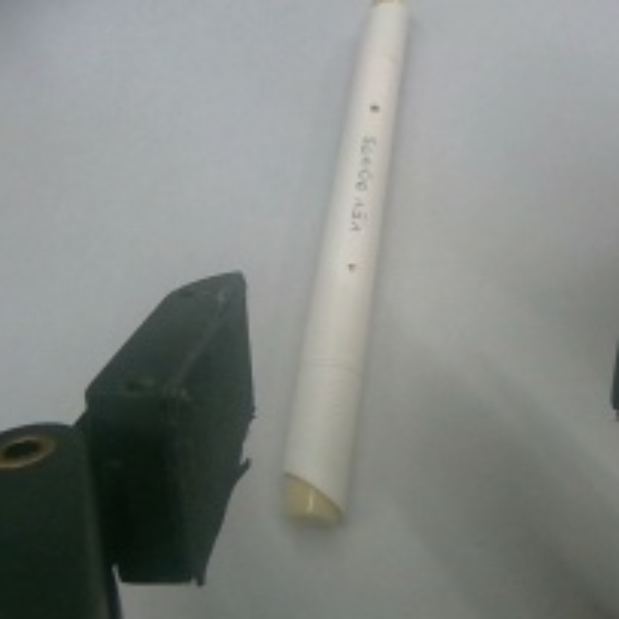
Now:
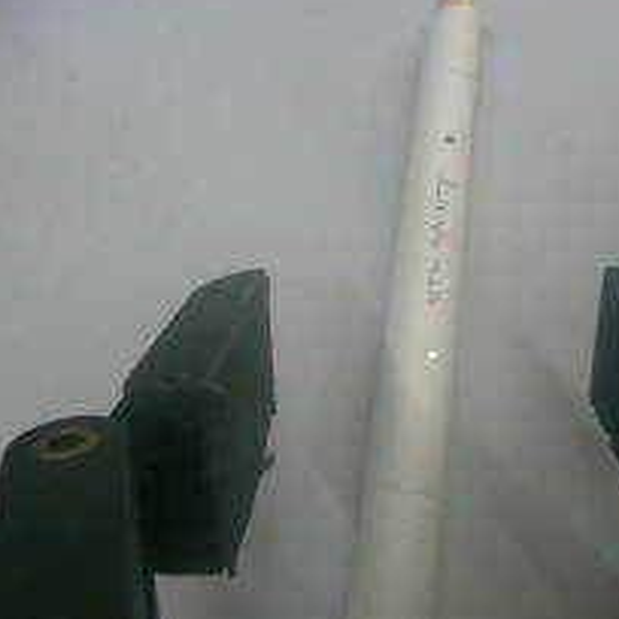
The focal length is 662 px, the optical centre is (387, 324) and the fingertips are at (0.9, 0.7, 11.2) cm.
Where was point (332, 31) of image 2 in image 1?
[288, 31]
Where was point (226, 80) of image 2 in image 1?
[199, 75]
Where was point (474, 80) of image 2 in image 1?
[401, 64]
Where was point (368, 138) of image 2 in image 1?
[315, 118]
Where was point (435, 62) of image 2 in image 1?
[367, 49]
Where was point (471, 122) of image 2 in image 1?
[397, 100]
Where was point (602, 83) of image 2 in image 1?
[510, 63]
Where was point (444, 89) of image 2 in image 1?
[373, 71]
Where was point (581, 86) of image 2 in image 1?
[492, 66]
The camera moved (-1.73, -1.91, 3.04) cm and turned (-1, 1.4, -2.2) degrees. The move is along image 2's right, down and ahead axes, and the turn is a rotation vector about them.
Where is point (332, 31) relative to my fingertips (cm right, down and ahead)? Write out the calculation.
In image 1: (288, 31)
Lens distortion: small
With the camera's turn undone = (288, 31) rotated by (1, -1.4, 2.2) degrees = (282, 12)
Disparity in x = 282 - 332 = -50 px
Pixels from centre = 282 - 387 = -105 px
Depth = (focal length * move right - pixels from centre * move ahead) / disparity = (662 * (-1.73) - (-105) * 3.04) / (-50) = (-1145.26 - (-319.2)) / (-50) = -826.06 / (-50) = 16.5 cm
Right of the camera = (x - centre x) * depth / focal length = (332 - 387) * 16.5 / 662 = -1.4 cm
Down from the camera = (y - centre y) * depth / focal length = (31 - 324) * 16.5 / 662 = -7.3 cm
From the fingertips = (right, down, depth) - fingertips = (-1.4, -7.3, 16.5) - (0.9, 0.7, 11.2) = (-2.3, -8.0, 5.3) cm
Between the fingers? no
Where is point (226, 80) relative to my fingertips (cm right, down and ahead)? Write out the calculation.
In image 1: (199, 75)
Lens distortion: small
With the camera's turn undone = (199, 75) rotated by (1, -1.4, 2.2) degrees = (190, 52)
Disparity in x = 190 - 226 = -36 px
Pixels from centre = 190 - 387 = -197 px
Depth = (focal length * move right - pixels from centre * move ahead) / disparity = (662 * (-1.73) - (-197) * 3.04) / (-36) = (-1145.26 - (-598.88)) / (-36) = -546.38 / (-36) = 15.2 cm
Right of the camera = (x - centre x) * depth / focal length = (226 - 387) * 15.2 / 662 = -3.7 cm
Down from the camera = (y - centre y) * depth / focal length = (80 - 324) * 15.2 / 662 = -5.6 cm
From the fingertips = (right, down, depth) - fingertips = (-3.7, -5.6, 15.2) - (0.9, 0.7, 11.2) = (-4.6, -6.3, 4.0) cm
Between the fingers? no
